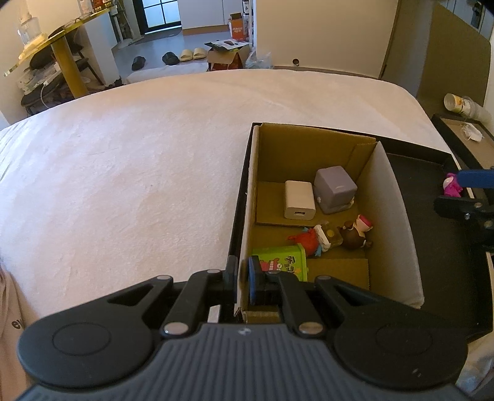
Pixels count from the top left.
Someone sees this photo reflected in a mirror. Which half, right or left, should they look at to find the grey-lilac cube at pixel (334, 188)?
Left
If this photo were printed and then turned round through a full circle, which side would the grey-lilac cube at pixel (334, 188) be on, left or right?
Right
